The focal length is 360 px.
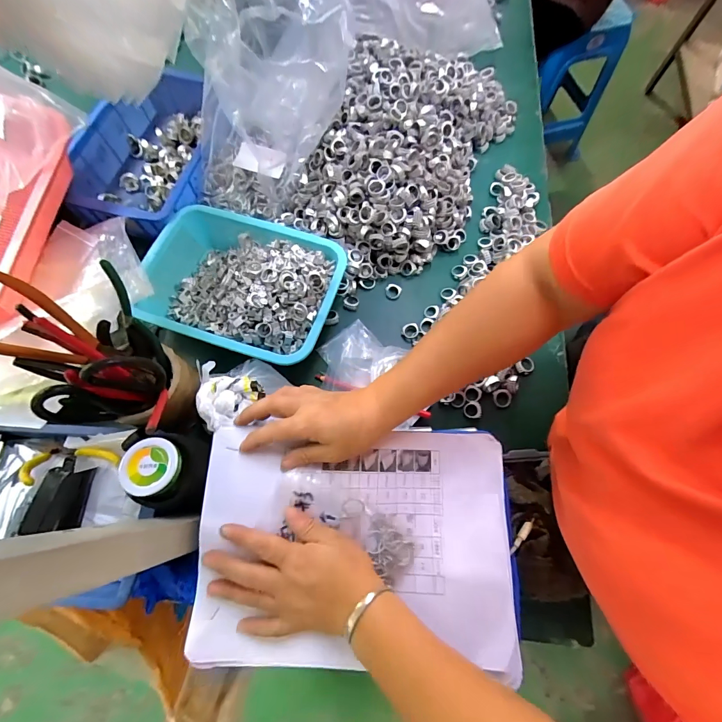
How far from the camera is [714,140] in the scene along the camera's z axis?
0.599 ft

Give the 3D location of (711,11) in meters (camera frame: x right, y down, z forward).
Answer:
(1.120, -1.116, 1.150)

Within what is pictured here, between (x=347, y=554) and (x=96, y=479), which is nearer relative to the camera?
(x=347, y=554)

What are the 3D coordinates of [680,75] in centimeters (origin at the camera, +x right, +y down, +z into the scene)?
(112.3, -100.4, 126.6)

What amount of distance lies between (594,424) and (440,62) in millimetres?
613

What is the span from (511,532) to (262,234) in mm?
503

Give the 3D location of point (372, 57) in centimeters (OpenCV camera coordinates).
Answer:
(1.9, -47.9, 56.8)

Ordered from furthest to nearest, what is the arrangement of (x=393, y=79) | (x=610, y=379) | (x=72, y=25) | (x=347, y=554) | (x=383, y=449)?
(x=393, y=79), (x=383, y=449), (x=347, y=554), (x=610, y=379), (x=72, y=25)

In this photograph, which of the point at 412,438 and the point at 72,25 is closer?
the point at 72,25

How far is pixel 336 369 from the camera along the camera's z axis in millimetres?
509

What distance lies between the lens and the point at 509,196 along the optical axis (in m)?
0.564

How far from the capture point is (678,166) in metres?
0.196

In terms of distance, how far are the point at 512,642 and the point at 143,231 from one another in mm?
709

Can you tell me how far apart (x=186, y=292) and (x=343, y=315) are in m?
0.236

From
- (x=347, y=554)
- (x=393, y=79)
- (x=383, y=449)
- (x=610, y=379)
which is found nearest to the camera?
(x=610, y=379)

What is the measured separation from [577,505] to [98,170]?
0.817 metres

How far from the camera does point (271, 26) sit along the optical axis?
0.480 metres

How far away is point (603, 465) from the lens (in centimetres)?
23.8

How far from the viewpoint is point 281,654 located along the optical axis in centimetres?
32.9

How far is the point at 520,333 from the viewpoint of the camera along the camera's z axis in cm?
30.9

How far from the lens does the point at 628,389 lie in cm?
22.0

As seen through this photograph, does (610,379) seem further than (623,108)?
No

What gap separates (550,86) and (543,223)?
844 mm
